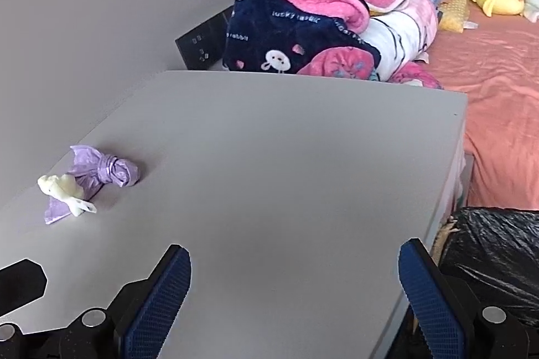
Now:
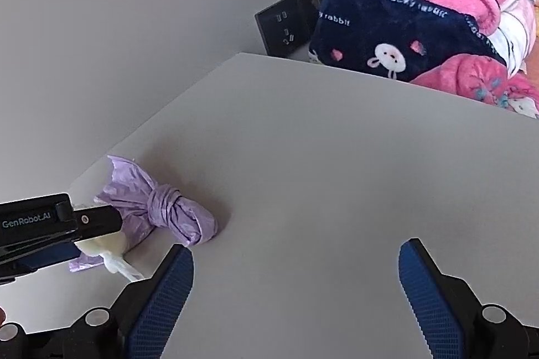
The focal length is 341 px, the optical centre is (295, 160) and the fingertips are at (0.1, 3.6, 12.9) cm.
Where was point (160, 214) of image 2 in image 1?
[105, 172]
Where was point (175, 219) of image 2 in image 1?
[114, 171]
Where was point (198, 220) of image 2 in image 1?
[128, 168]
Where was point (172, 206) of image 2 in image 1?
[112, 164]
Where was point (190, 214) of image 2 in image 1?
[123, 166]
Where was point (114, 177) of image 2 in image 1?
[76, 161]
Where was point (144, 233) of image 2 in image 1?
[97, 187]
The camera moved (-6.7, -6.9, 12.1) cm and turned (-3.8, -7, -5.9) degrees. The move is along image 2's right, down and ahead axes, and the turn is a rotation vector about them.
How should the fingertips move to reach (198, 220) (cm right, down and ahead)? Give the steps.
In image 1: (128, 168)
Lens distortion: large, but it has little effect on this depth
With the camera's turn undone = (128, 168) rotated by (3.8, 7, 5.9) degrees = (178, 131)
Shift in y = 131 - 220 = -89 px
Pixels from centre = 131 - 160 = -29 px
Depth = (focal length × move down - pixels from centre × move ahead) / shift = (341 × (-6.9) - (-29) × 12.1) / (-89) = (-2352.9 - (-350.9)) / (-89) = -2002 / (-89) = 22.5 cm
Right of the camera ≈ -6.7 cm
Down from the camera ≈ 4.1 cm
From the fingertips = (right, down, depth) - fingertips = (-6.7, 4.1, 22.5) - (0.1, 3.6, 12.9) = (-6.8, 0.5, 9.6) cm
Would the fingertips close on that exact spot? no
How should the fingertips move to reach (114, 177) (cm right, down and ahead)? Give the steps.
In image 1: (76, 161)
Lens distortion: too large to triangulate
Depth by eye ≈ 28.1 cm
Right of the camera ≈ -16.6 cm
Down from the camera ≈ 1.5 cm
From the fingertips = (right, down, depth) - fingertips = (-16.6, 1.5, 28.1) - (0.1, 3.6, 12.9) = (-16.7, -2.1, 15.2) cm
Would the fingertips close on that exact spot? no
